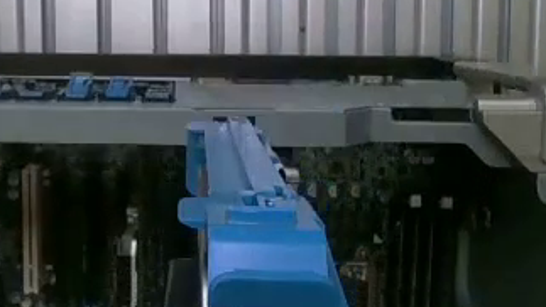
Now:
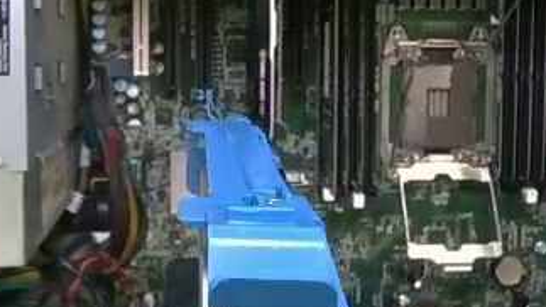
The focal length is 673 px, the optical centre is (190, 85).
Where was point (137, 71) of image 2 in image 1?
[28, 289]
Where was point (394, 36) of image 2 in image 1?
hidden
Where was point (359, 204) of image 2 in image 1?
out of view
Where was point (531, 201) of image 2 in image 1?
out of view
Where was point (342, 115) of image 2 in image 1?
out of view
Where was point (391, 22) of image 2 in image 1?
hidden
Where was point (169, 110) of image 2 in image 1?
out of view
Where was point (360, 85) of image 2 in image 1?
hidden
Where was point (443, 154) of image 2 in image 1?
out of view
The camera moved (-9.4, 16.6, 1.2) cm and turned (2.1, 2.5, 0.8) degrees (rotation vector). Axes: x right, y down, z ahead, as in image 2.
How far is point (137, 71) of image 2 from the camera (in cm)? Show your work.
Match in image 1: (28, 289)
Lens distortion: small
Corrected for the turn = (28, 289) rotated by (-2.1, -2.5, -0.8) degrees = (-2, 321)
Shift in y = 321 - 71 = 250 px
Pixels from centre = 321 - 85 = 236 px
Depth = (focal length · move down - pixels from centre · move ahead) / shift = (673 · 16.6 - 236 · 1.2) / 250 = (11171.8 - 283.2) / 250 = 10888.6 / 250 = 43.6 cm
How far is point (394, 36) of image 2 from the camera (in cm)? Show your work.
Match in image 1: hidden, so can't triangulate
Depth by eye ≈ 44.5 cm
